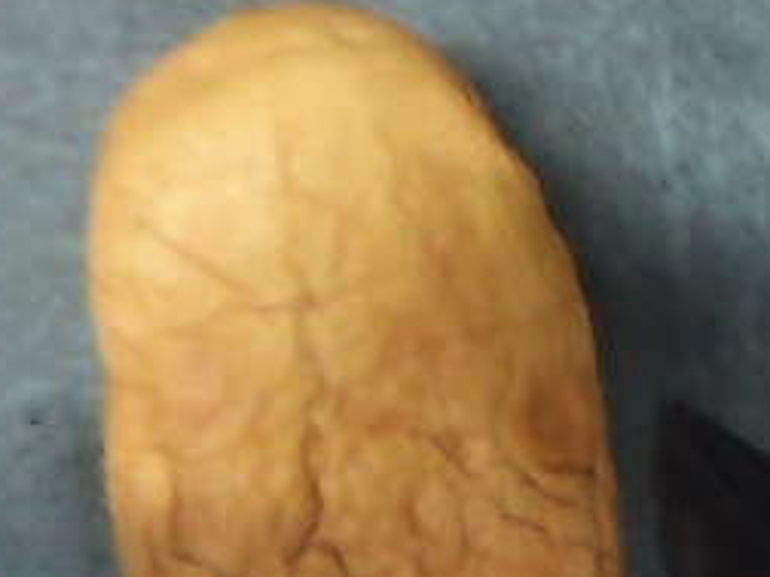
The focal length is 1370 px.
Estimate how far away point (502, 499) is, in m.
0.131
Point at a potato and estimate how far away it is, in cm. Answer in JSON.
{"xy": [359, 468], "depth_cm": 13.2}
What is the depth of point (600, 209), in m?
0.169
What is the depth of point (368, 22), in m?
0.145
